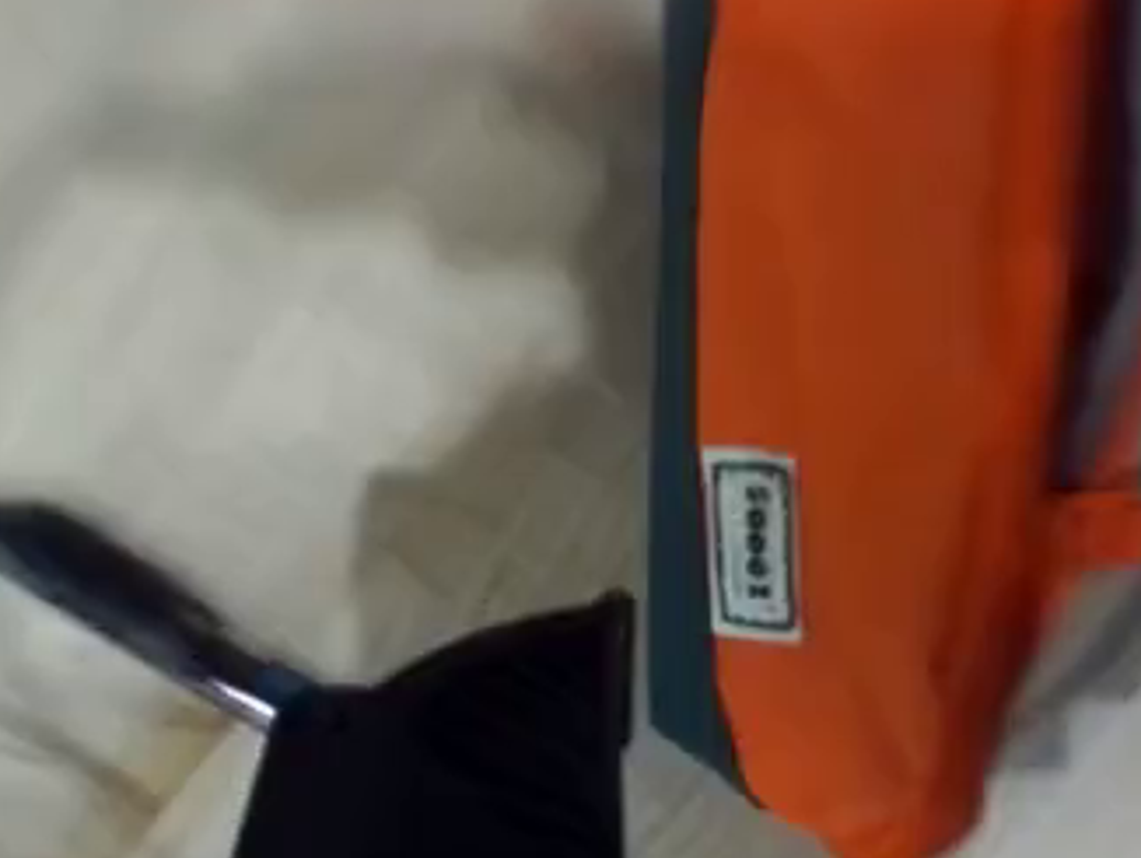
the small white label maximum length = 0.037 meters
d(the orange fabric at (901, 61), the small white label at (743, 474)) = 0.078 meters
